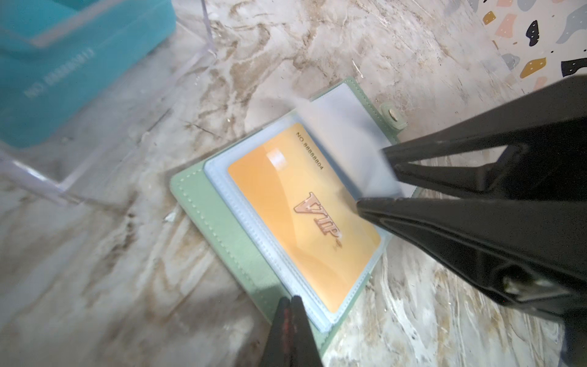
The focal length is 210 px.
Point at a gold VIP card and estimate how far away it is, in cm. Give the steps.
Location: (286, 179)
Edge pixels: (262, 145), (357, 279)
Size in pixels = sqrt((357 - 262)^2 + (279 - 145)^2) = 164 px
True size: about 8.6 cm
Depth = focal length * true size / size in pixels = 210 * 8.6 / 164 = 11.0 cm
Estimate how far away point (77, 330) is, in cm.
7.0
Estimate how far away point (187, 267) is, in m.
0.09
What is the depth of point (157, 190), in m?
0.09
